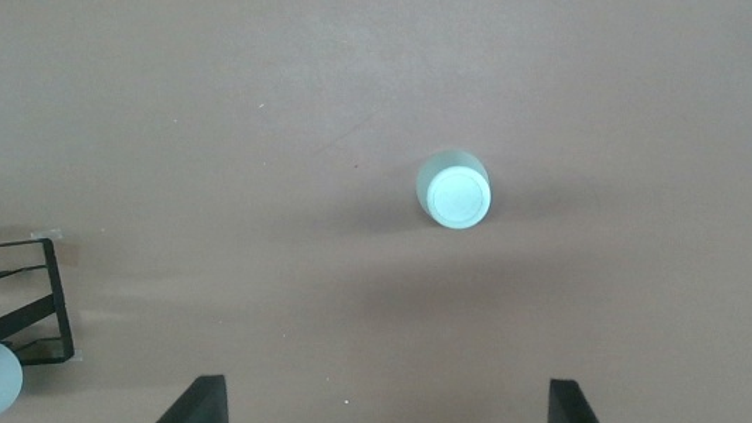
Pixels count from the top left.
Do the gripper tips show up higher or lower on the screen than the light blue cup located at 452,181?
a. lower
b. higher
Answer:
a. lower
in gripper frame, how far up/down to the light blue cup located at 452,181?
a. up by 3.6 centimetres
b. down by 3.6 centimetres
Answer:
a. up by 3.6 centimetres
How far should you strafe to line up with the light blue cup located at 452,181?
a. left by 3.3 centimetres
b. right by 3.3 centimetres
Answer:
b. right by 3.3 centimetres
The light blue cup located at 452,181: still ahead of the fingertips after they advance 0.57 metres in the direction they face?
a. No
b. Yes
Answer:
a. No
